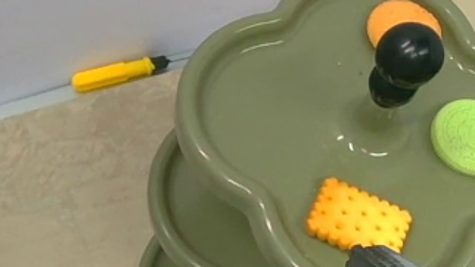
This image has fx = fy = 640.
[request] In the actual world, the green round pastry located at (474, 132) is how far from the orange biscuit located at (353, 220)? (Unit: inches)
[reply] 3.4 inches.
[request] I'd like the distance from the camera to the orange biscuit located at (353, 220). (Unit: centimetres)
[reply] 30.5 centimetres.
